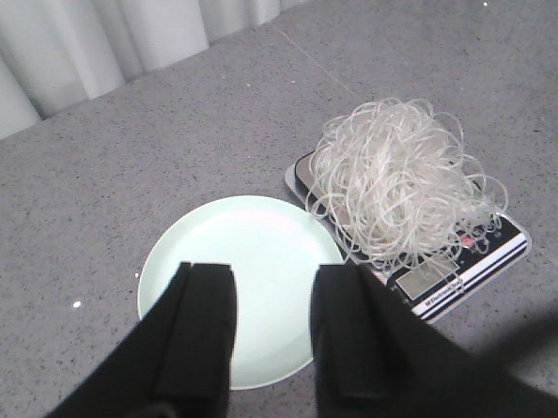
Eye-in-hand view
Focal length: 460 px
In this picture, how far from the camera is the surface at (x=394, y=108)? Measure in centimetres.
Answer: About 39.7 centimetres.
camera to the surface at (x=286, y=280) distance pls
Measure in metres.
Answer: About 0.431 metres.
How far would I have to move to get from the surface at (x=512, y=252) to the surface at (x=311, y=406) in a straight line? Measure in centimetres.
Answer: About 22.0 centimetres.
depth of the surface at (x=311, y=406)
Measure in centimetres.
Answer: About 37.2 centimetres.
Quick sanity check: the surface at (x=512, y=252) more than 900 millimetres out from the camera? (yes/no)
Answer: No.
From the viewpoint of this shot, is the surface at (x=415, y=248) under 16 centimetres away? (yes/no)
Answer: No.
